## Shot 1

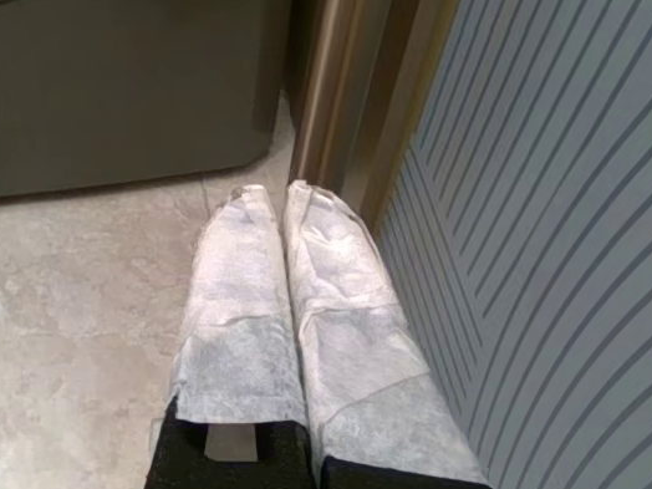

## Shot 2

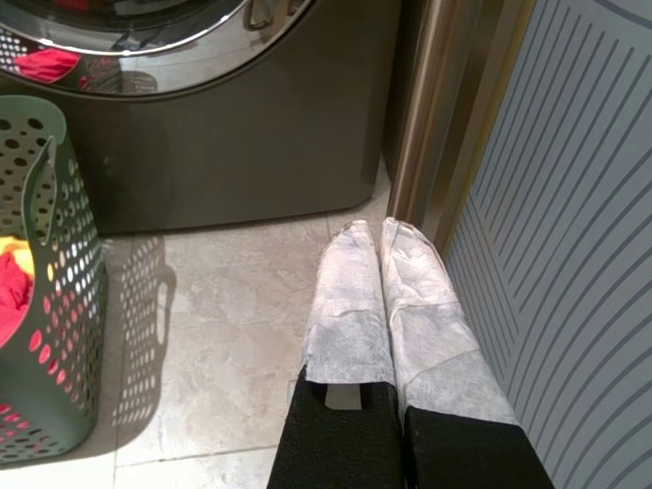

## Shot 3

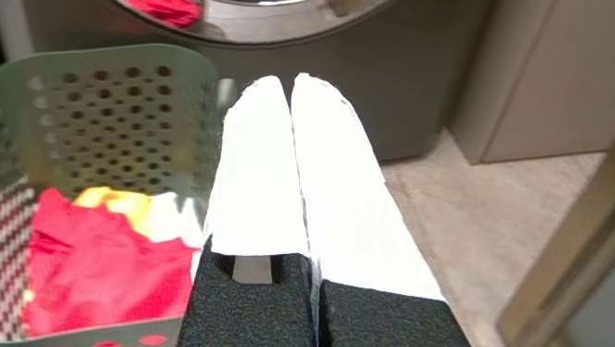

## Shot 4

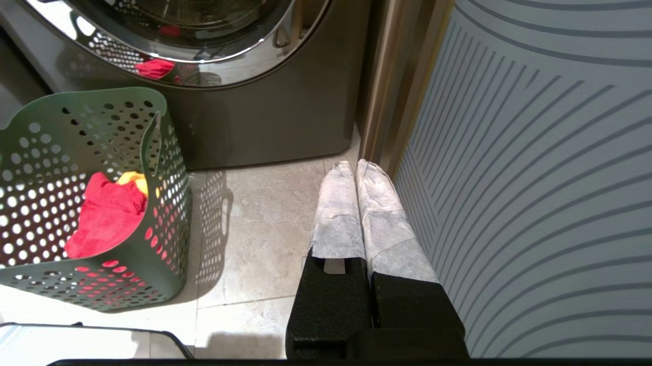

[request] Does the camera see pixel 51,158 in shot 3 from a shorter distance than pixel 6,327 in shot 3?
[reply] No
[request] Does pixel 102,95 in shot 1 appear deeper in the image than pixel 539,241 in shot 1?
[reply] Yes
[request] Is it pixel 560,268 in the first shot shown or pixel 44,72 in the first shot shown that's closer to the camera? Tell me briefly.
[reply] Pixel 560,268 in the first shot shown, it seems.
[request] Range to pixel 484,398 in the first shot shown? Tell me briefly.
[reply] Looks like 37.0 centimeters.
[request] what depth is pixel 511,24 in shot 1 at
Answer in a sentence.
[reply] Its depth is about 31.6 centimeters.
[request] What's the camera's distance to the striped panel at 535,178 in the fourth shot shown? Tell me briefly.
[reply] About 21.1 centimeters from the camera.
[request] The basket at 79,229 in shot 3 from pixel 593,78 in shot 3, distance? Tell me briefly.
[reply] Straight line: 80.5 centimeters.
